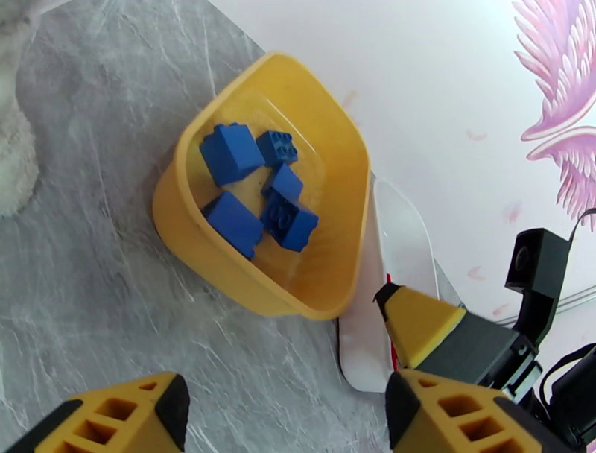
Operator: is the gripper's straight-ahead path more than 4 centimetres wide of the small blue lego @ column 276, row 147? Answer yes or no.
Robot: No
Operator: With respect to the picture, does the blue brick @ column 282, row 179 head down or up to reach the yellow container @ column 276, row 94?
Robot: Up
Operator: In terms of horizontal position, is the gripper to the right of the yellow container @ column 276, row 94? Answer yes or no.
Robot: Yes
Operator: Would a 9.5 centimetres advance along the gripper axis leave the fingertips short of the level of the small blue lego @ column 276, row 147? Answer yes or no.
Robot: Yes
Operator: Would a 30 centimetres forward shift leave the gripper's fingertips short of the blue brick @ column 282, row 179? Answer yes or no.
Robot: No
